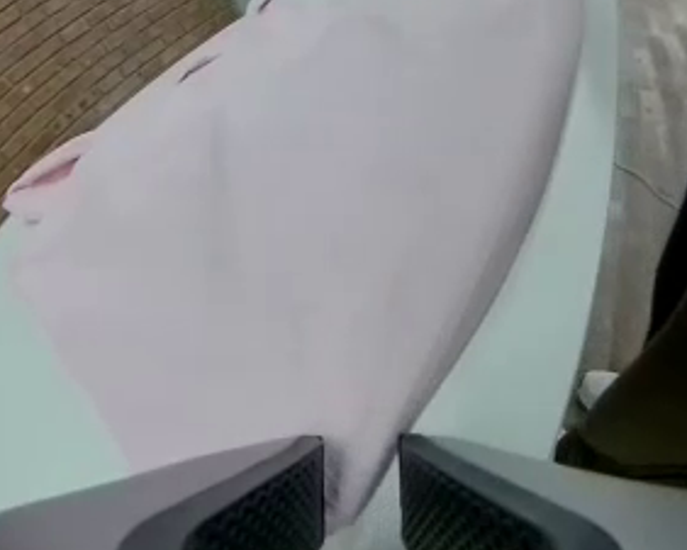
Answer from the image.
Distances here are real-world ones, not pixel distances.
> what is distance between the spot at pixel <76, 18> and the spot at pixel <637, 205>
205.5 cm
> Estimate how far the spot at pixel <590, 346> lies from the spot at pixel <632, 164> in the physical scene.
76.1 cm
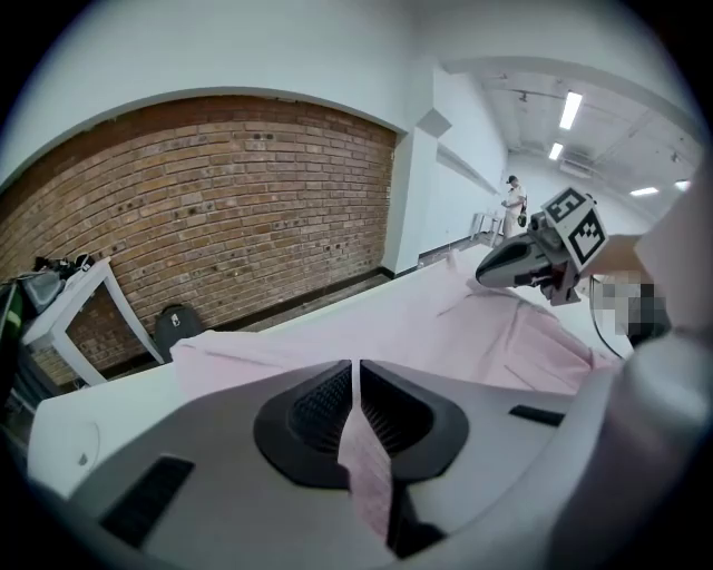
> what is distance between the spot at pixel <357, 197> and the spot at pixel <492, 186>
456.7 cm
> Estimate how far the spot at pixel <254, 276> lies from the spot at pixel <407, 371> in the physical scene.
117.6 cm
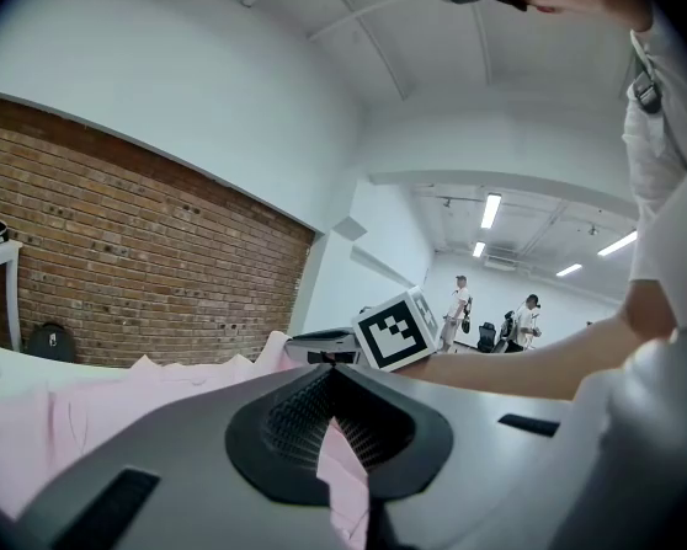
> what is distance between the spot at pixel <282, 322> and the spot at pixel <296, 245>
76.6 cm
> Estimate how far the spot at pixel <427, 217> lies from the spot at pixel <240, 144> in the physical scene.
439.0 cm
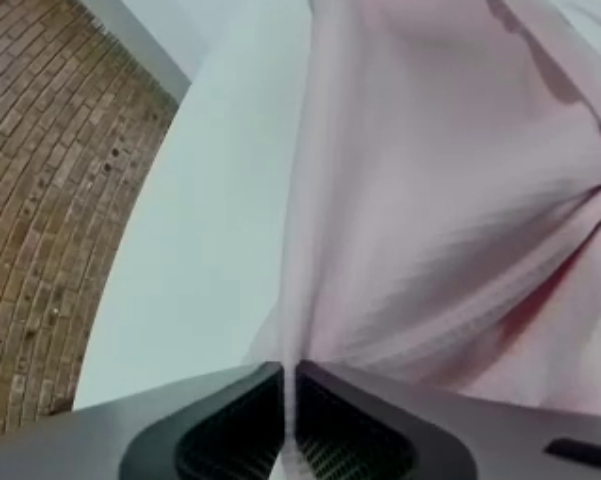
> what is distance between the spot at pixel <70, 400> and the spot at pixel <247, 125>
131.6 cm
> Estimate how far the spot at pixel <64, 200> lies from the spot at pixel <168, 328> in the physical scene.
118.0 cm
